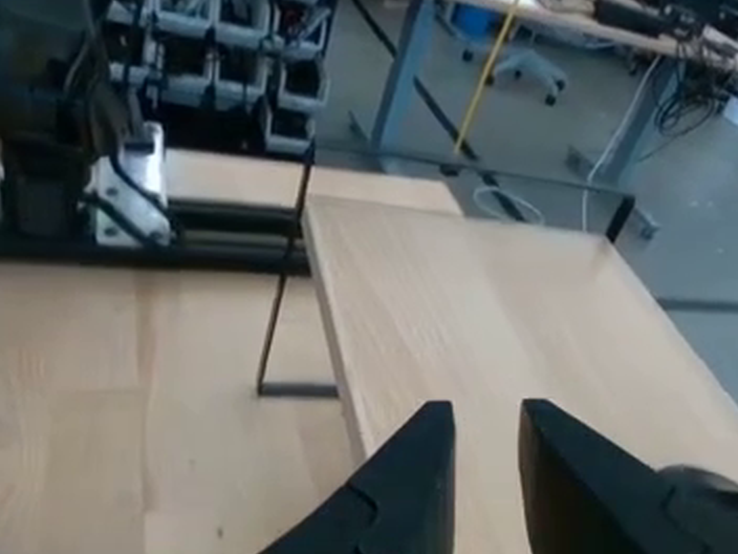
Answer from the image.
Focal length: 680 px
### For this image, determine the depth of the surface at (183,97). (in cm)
That's 205.4 cm.

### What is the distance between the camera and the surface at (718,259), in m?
Approximately 2.806 m.

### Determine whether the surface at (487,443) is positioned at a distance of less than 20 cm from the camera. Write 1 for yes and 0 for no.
0

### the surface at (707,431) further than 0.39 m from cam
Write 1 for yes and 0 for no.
0

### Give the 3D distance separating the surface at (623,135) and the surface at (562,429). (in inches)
It's about 117.8 in.

